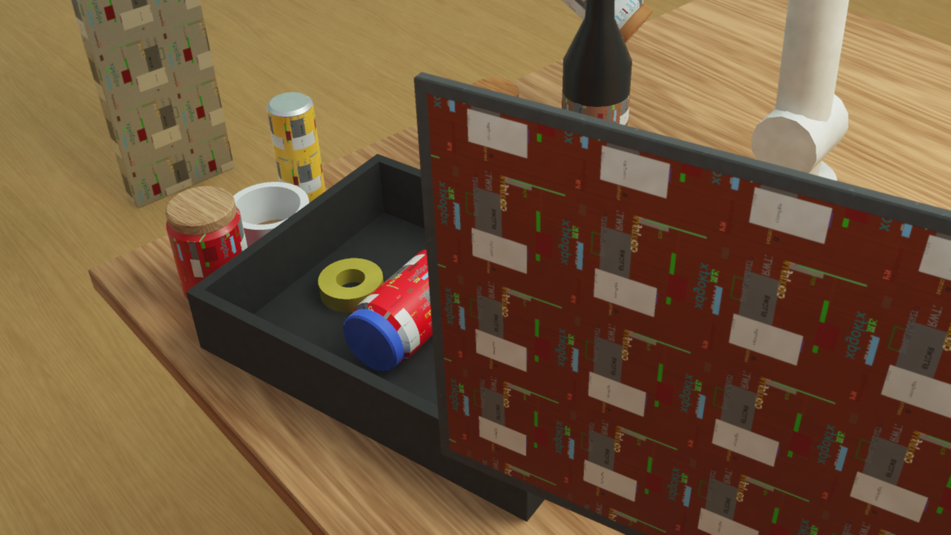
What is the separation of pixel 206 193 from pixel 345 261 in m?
0.165

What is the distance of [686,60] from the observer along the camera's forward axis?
1.534 meters

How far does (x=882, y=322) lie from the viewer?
541 mm

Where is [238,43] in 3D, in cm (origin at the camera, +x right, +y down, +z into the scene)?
(-72.5, -68.4, 317.9)

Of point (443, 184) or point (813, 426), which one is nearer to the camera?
point (813, 426)

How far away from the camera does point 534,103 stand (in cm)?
58.6

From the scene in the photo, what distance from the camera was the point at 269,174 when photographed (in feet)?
8.548

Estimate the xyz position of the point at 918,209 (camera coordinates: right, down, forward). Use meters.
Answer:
(0.212, -0.027, 0.497)

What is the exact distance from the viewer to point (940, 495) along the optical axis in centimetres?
58.5

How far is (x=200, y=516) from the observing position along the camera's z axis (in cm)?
177.8

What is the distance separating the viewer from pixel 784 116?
1153 mm

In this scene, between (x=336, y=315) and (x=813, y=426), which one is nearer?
(x=813, y=426)

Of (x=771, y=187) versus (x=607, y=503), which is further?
(x=607, y=503)

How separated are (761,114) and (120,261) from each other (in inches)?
33.33

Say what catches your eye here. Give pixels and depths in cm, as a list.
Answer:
- can (296, 142): 120.5 cm

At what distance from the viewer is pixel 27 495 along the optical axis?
5.985ft

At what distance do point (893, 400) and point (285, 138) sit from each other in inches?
31.78

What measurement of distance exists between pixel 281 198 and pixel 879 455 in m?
0.807
